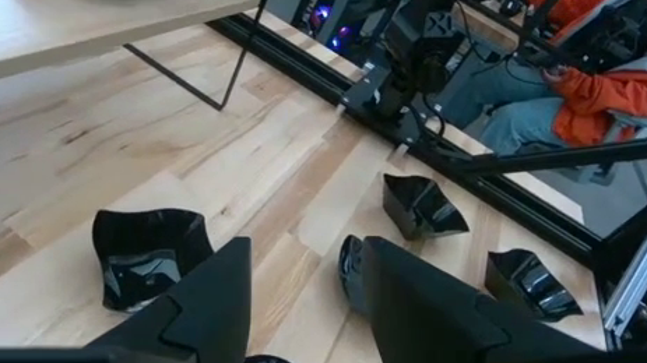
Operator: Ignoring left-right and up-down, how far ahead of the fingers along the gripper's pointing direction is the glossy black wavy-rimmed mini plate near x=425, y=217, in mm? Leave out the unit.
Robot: 372
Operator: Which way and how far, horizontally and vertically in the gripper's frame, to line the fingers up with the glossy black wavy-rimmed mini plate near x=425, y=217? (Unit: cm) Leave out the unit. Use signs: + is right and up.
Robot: 17, -16
